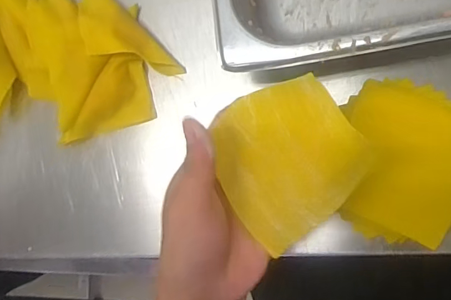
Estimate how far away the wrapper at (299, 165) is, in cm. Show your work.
Endpoints: (236, 99), (328, 219)
True size ≈ 9.4 cm
Apparent size = √((328 - 236)² + (219 - 99)²) = 151 px
Focal length ≈ 440 px
Distance from the camera = focal length × true size / apparent size = 440 × 9.4 / 151 = 27.4 cm
